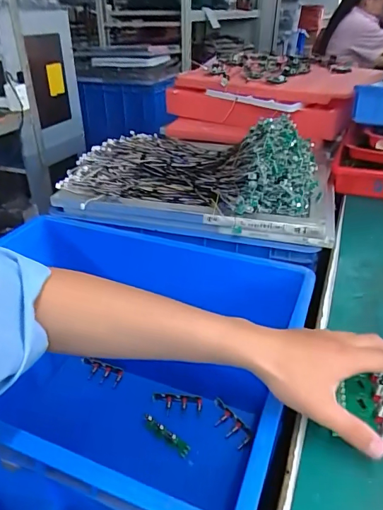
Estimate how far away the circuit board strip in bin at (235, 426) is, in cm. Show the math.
Endpoints: (215, 402), (251, 439)
Real span ~ 10.5 cm
Span in pixels = sqrt((251 - 215)**2 + (439 - 402)**2) = 52 px
Focal length ~ 400 px
Distance = focal length * real span / span in pixels = 400 * 10.5 / 52 = 80.8 cm
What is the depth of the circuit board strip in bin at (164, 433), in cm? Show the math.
Endpoints: (143, 418), (188, 453)
Real span ~ 11.0 cm
Span in pixels = sqrt((188 - 143)**2 + (453 - 418)**2) = 57 px
Distance = focal length * real span / span in pixels = 400 * 11.0 / 57 = 77.2 cm
